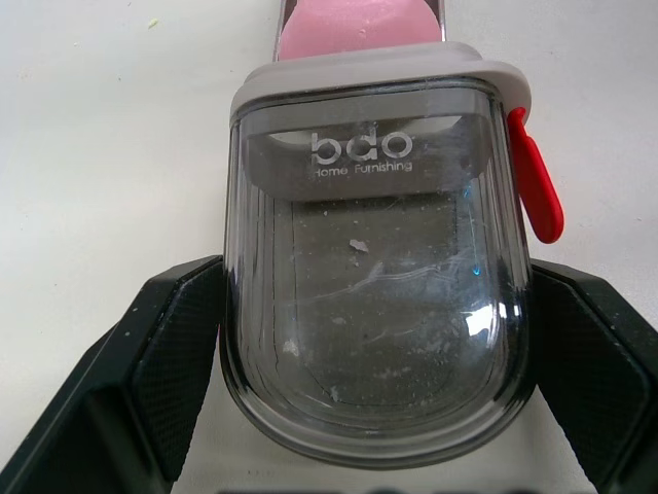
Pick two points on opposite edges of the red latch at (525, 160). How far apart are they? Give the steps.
Physical size ≈ 3.2 cm
Endpoints: (508, 115), (556, 240)
Size in the image = √((556 - 508)² + (240 - 115)²) = 134 px
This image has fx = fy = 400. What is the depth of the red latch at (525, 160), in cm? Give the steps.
Distance = focal length · physical size / size in the image = 400 · 3.2 / 134 = 9.6 cm
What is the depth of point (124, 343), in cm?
6.2
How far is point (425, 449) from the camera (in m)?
0.075
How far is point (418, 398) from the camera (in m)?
0.077
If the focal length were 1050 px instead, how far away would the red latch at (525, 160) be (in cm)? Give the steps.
Distance = focal length · physical size / size in the image = 1050 · 3.2 / 134 = 25.1 cm
